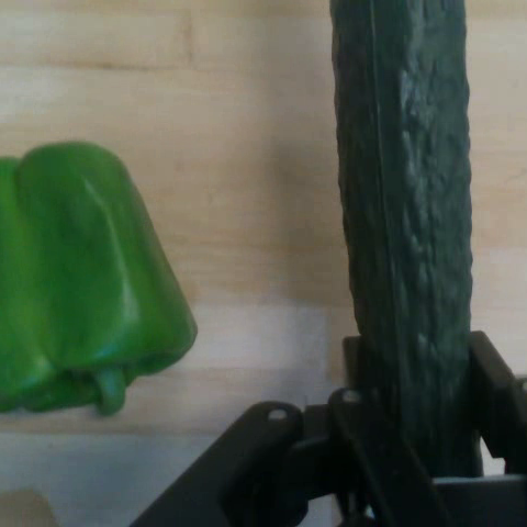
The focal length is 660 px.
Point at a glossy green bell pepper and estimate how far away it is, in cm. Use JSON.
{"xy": [60, 276], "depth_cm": 20.3}
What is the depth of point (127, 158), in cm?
26.0
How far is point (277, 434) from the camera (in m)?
0.127
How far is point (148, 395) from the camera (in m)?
0.247
